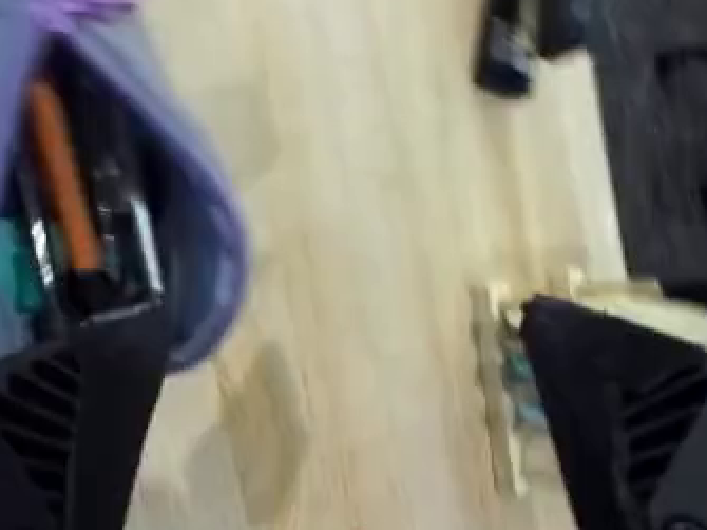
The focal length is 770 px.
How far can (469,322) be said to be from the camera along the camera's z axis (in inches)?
17.89

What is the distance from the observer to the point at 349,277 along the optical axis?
0.408 meters

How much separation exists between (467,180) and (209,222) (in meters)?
0.229

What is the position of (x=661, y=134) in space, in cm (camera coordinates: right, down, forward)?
(79.0, -33.6, 199.2)

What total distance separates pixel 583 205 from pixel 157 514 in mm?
333

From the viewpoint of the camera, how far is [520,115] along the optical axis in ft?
1.594

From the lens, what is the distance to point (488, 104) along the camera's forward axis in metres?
0.470

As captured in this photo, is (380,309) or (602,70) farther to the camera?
(602,70)

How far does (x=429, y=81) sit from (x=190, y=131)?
0.723ft

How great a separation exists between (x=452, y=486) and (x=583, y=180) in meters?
0.221

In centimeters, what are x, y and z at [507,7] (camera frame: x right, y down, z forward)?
(9.2, -15.3, 46.1)

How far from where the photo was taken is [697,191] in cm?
206.9

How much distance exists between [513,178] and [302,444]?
21.3 cm

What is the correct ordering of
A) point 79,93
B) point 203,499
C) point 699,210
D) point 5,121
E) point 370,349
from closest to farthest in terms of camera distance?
point 5,121
point 79,93
point 203,499
point 370,349
point 699,210

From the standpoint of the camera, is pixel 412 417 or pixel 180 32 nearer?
pixel 180 32

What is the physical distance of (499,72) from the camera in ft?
1.507

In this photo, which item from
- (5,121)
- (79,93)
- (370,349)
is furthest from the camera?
(370,349)

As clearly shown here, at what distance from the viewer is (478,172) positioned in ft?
1.522

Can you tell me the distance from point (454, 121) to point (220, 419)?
0.718 ft

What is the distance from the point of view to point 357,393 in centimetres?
40.8

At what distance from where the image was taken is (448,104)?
452 mm

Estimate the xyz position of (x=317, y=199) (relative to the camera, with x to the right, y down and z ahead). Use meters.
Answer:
(-0.019, -0.034, 0.398)

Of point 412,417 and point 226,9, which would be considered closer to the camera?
point 226,9
